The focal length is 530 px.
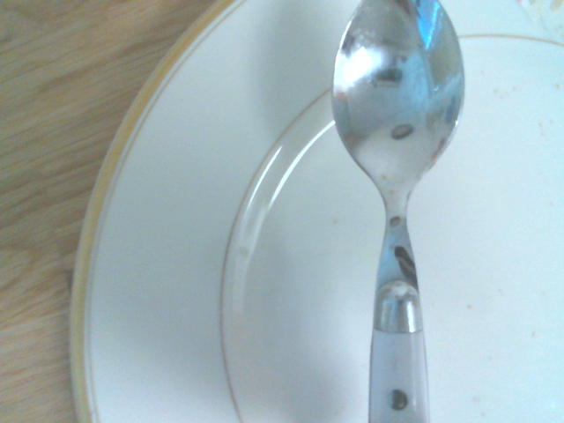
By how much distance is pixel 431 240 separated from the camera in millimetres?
173

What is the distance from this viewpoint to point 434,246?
0.173 m
